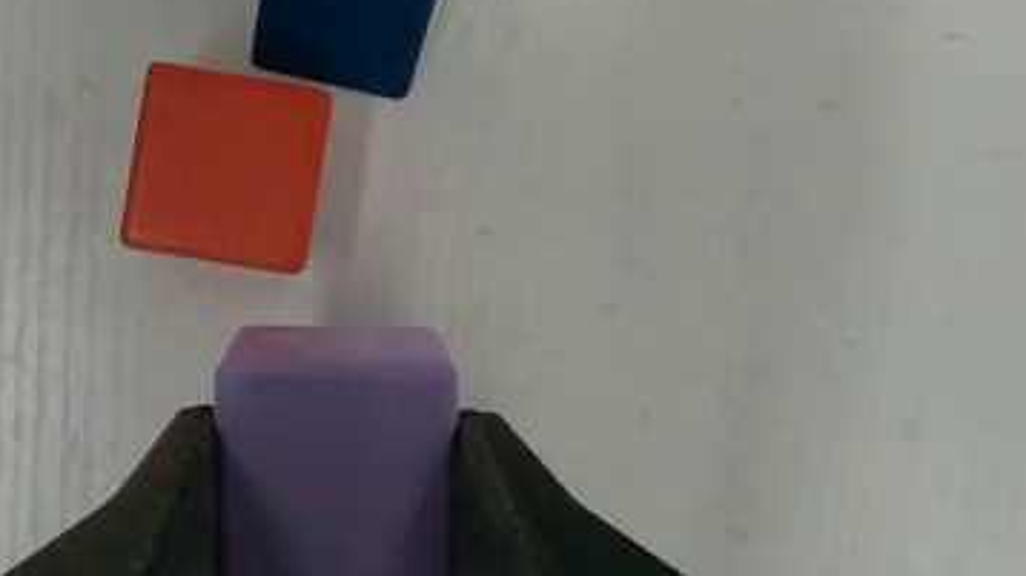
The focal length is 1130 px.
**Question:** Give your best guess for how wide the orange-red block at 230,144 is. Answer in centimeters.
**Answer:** Around 2.8 cm

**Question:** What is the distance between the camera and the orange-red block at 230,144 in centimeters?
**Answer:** Around 17.2 cm

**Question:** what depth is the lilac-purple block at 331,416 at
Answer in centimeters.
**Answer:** Around 13.2 cm

